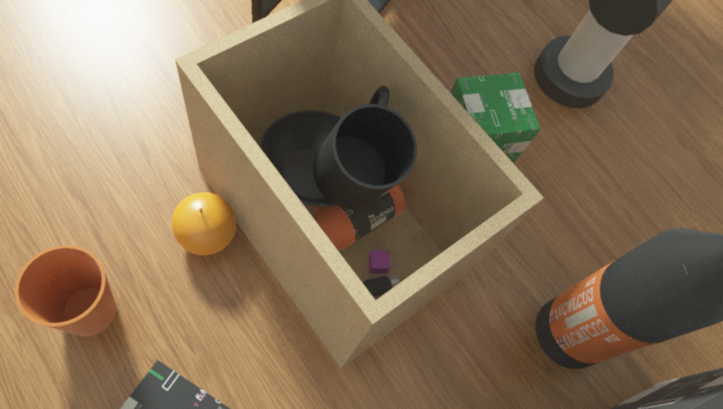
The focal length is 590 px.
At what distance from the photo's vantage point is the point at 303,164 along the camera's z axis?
2.264 feet

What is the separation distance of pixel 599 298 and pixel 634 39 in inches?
21.52

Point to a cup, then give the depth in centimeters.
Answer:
[66, 291], 64.1 centimeters

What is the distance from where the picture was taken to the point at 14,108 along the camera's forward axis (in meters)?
0.741

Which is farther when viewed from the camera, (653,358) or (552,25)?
(552,25)

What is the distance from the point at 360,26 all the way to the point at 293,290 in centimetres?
29.3

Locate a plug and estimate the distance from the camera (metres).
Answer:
(381, 285), 0.690 metres

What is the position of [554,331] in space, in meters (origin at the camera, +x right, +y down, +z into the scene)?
(0.219, 0.145, 0.673)

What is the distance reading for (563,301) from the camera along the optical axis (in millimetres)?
663

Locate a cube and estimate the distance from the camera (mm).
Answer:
(378,262), 700 mm

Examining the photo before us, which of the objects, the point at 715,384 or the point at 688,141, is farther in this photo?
the point at 688,141

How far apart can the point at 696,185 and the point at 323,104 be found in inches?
21.25

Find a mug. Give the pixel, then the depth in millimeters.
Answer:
[365, 153], 645 millimeters

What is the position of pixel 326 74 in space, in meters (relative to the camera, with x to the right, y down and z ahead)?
(-0.042, -0.158, 0.723)

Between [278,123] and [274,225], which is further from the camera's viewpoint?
[278,123]

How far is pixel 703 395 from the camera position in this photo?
0.520 metres

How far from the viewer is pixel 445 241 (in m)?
0.718

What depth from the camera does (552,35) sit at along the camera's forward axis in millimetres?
923

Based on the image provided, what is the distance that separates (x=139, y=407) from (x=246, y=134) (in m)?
0.307

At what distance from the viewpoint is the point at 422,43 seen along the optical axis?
879mm

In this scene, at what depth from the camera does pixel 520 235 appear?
0.770 meters
